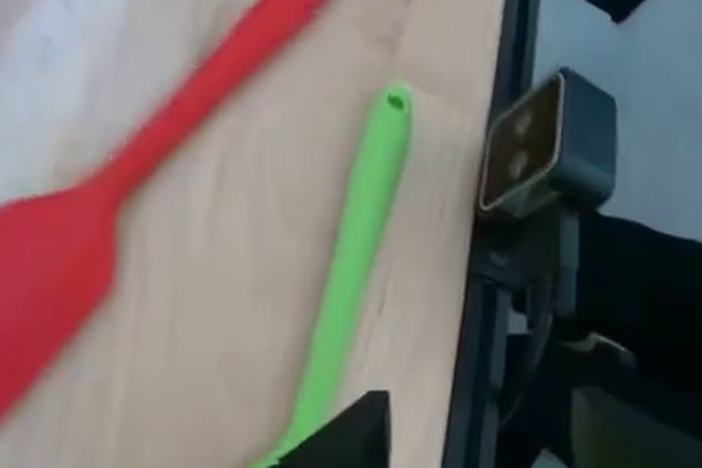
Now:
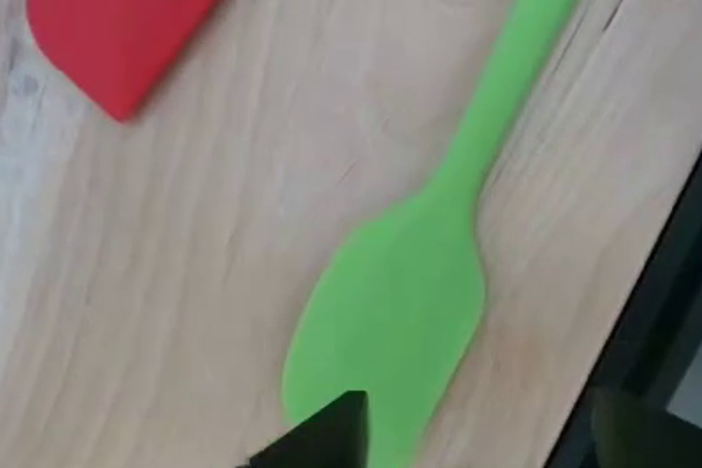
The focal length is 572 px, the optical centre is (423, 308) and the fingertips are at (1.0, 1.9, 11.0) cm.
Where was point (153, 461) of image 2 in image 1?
out of view
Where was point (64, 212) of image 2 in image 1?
out of view
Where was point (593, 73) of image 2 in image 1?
[379, 342]
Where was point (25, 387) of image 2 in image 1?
out of view
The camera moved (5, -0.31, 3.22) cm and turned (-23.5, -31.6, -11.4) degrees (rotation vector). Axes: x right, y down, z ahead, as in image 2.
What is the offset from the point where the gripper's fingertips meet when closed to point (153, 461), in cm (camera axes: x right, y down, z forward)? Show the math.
Same point in image 1: out of view, so can't triangulate
Estimated depth ~ 14.1 cm
Right of the camera = (x - centre x) * depth / focal length = (153 - 423) * 14.1 / 572 = -6.7 cm
Down from the camera = (y - centre y) * depth / focal length = (461 - 308) * 14.1 / 572 = 3.8 cm
From the fingertips = (right, down, depth) - fingertips = (-6.7, 3.8, 14.1) - (1.0, 1.9, 11.0) = (-7.7, 1.9, 3.1) cm
Between the fingers? no
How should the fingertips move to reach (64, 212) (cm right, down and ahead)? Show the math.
Same point in image 1: out of view, so can't triangulate
Estimated depth ~ 13.6 cm
Right of the camera = (x - centre x) * depth / focal length = (64 - 423) * 13.6 / 572 = -8.5 cm
Down from the camera = (y - centre y) * depth / focal length = (212 - 308) * 13.6 / 572 = -2.3 cm
From the fingertips = (right, down, depth) - fingertips = (-8.5, -2.3, 13.6) - (1.0, 1.9, 11.0) = (-9.5, -4.2, 2.6) cm
Between the fingers? no
